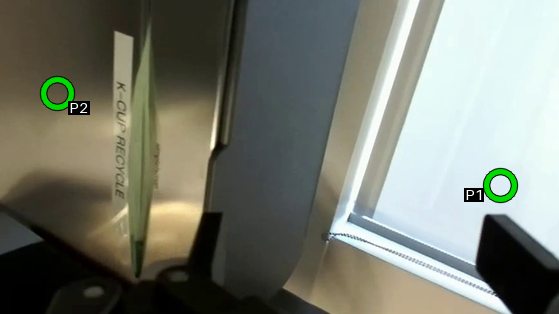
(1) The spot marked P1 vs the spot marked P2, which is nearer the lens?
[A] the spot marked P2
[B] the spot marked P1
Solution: [A] the spot marked P2
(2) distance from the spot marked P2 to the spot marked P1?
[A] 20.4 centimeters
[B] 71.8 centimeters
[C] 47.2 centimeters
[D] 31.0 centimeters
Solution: [B] 71.8 centimeters
